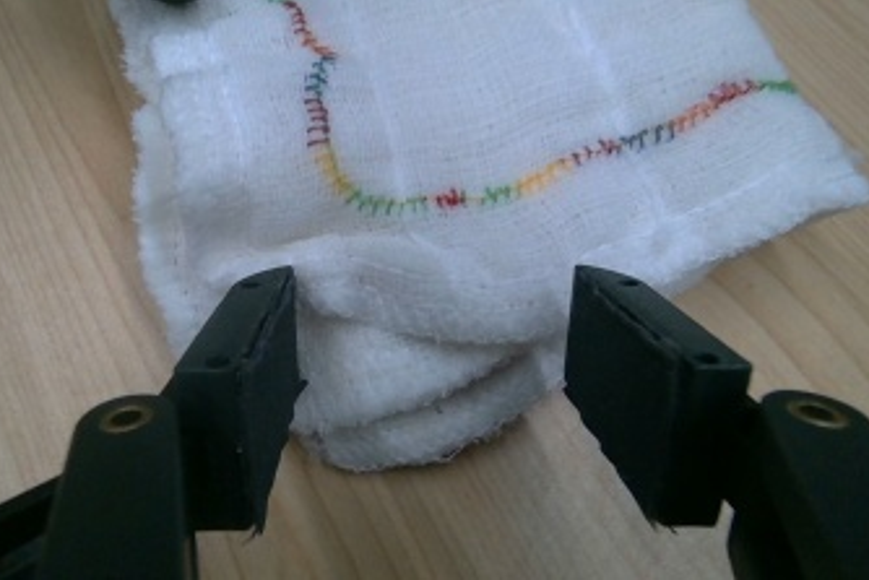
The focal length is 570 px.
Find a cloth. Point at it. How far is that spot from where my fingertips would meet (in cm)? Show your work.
Where the fingertips would meet: pixel (428, 311), depth: about 11.2 cm
Cloth: pixel (435, 128), depth: about 11.1 cm
Forward = object depth - fingertip depth = 11.1 - 11.2 = -0.1 cm
Right of the fingertips: about 0.1 cm
Down from the fingertips: about -3.6 cm
Total distance = sqrt(forward^2 + right^2 + down^2) = sqrt((-0.1)^2 + 0.1^2 + (-3.6)^2) = 3.6 cm
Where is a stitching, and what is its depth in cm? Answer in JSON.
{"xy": [451, 198], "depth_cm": 10.8}
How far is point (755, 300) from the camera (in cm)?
13.5
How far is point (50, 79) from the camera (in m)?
0.14
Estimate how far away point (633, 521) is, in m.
0.11
